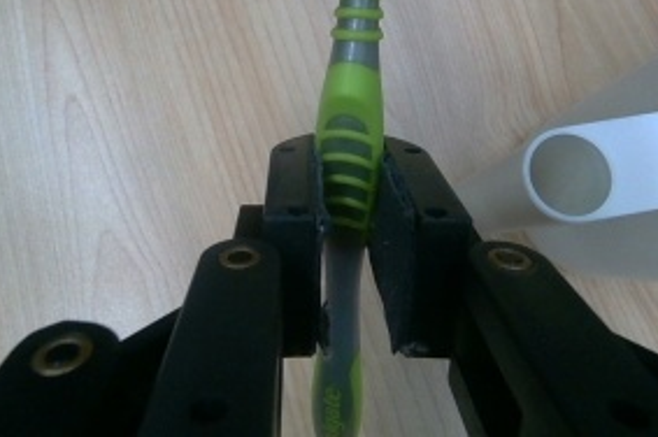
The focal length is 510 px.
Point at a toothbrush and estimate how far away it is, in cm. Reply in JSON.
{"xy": [352, 103], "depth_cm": 9.3}
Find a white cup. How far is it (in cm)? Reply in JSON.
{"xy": [642, 189], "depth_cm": 11.6}
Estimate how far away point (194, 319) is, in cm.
6.1
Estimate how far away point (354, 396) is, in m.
0.107
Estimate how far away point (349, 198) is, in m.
0.097
